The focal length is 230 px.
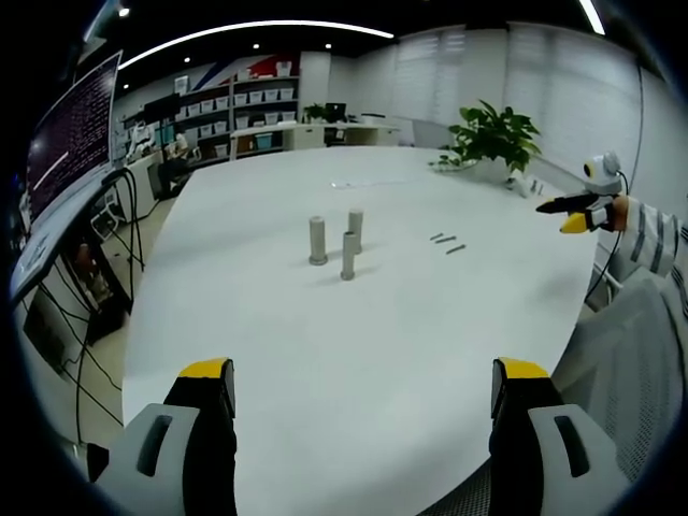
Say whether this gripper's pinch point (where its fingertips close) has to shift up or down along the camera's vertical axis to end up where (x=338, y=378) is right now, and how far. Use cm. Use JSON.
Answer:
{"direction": "down", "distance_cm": 4.4}

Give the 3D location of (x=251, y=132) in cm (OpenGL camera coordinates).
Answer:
(-144.7, 176.8, -246.0)

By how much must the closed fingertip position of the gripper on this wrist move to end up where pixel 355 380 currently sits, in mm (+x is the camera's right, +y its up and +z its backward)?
(-6, -46, -71)

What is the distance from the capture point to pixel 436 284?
29.6cm

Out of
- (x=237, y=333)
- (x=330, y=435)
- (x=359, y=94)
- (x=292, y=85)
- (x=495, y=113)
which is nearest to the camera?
(x=330, y=435)

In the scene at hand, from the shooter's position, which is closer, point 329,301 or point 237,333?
point 237,333

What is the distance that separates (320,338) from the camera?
22.0cm

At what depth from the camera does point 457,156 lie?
2.637ft

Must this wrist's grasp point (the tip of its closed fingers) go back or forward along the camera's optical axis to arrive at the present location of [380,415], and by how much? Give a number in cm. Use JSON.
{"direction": "forward", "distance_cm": 4.5}

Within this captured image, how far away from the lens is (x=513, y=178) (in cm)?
78.5

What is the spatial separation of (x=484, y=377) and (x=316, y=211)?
398 mm

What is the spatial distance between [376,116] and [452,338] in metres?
4.023

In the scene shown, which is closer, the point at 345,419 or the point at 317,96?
the point at 345,419

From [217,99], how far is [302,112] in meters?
2.006

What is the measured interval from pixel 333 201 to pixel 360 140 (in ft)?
11.143

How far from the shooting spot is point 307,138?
2558 mm

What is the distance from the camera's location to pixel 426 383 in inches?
7.29

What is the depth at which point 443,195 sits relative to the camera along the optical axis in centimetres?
58.5

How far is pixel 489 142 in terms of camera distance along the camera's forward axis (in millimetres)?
702

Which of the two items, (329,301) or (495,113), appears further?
(495,113)

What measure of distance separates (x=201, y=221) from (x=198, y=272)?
181 millimetres

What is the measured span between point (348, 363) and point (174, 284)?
0.889 ft

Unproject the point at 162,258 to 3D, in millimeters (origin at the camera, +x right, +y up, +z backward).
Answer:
(-344, 10, -292)

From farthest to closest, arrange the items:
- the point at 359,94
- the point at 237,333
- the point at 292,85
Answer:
the point at 359,94 > the point at 292,85 > the point at 237,333

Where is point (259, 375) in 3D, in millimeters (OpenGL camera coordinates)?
(-91, -103, -178)

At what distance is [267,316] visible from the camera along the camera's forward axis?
0.234 meters

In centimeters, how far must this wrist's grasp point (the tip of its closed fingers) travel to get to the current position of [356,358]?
9.4
